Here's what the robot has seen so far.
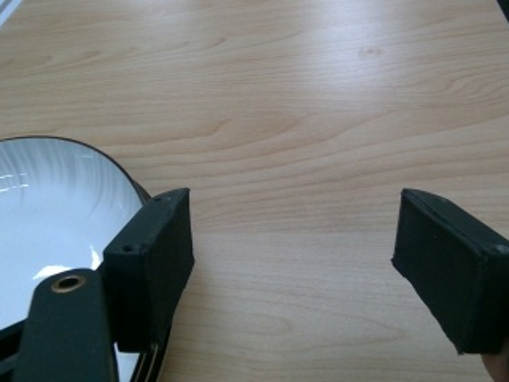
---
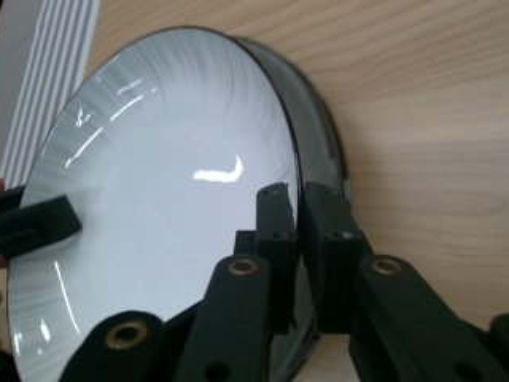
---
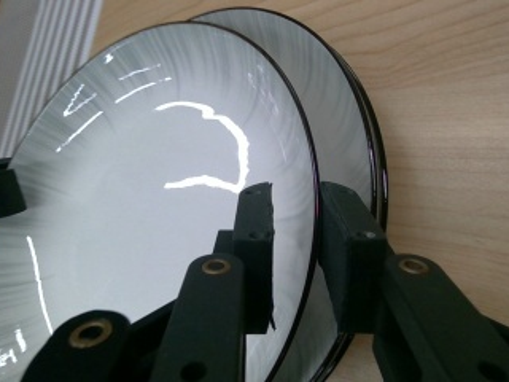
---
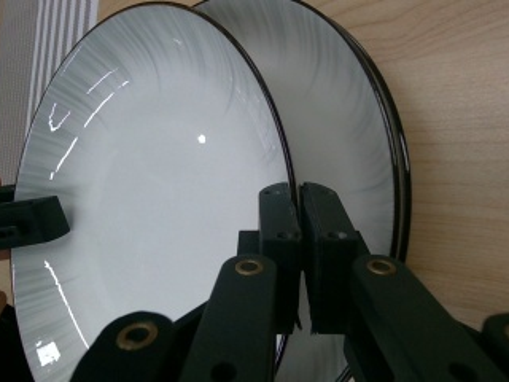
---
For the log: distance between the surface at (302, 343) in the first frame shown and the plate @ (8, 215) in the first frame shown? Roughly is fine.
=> 168 mm
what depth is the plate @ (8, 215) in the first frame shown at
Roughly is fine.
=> 190 mm
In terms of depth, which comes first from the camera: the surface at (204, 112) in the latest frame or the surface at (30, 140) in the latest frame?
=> The surface at (204, 112) in the latest frame
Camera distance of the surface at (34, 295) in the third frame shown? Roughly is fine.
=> 202 mm
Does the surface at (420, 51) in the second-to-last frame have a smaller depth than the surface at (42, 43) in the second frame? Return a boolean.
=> True
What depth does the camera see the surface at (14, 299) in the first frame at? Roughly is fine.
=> 174 mm
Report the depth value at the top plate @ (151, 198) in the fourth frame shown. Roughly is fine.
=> 180 mm
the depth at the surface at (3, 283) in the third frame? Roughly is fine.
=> 202 mm
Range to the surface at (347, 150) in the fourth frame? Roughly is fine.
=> 117 mm
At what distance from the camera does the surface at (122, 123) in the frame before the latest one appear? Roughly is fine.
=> 199 mm
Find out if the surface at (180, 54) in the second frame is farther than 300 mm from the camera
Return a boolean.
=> False
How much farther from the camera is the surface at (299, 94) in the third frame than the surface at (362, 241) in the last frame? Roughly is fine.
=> 48 mm
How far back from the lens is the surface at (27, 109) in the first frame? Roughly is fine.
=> 287 mm
